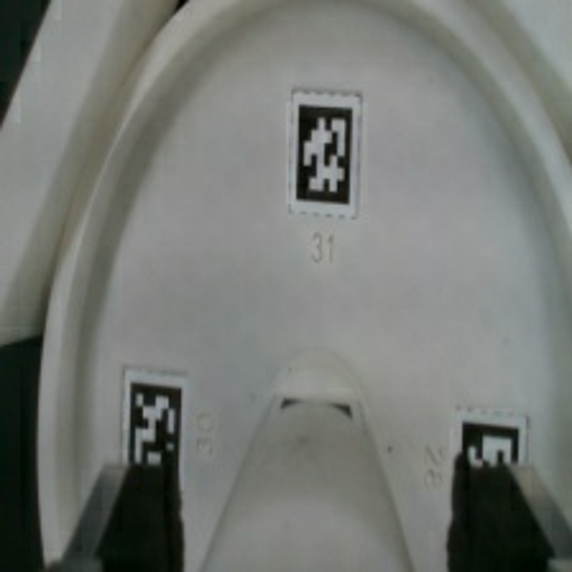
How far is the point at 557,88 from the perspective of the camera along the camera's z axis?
4.78 inches

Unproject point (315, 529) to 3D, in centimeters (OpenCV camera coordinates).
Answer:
(0.4, 2.3, 6.8)

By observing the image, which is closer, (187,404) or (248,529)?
(248,529)

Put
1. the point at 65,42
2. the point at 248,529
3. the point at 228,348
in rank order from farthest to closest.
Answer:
the point at 228,348 > the point at 65,42 > the point at 248,529

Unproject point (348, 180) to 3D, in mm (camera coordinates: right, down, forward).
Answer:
(21, -21, 146)

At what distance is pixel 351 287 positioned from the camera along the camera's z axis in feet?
0.482

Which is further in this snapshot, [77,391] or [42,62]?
[77,391]

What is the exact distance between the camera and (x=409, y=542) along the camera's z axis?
5.77 inches

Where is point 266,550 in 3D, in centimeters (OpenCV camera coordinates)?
(-0.4, 2.6, 7.0)

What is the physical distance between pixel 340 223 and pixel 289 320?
2.8cm

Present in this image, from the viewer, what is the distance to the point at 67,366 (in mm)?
150

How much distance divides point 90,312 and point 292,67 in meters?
0.092

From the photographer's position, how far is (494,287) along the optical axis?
140 mm

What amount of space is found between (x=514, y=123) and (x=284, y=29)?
0.079 meters

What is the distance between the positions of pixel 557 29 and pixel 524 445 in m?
0.077

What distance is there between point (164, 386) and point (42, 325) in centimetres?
5.1

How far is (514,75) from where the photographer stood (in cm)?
12.7

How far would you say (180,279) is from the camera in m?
0.153

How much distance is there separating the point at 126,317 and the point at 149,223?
0.073 feet

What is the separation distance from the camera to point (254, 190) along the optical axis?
5.90 inches

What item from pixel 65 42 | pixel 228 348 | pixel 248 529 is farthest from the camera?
pixel 228 348

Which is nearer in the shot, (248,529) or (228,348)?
(248,529)

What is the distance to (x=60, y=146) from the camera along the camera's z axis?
131 mm
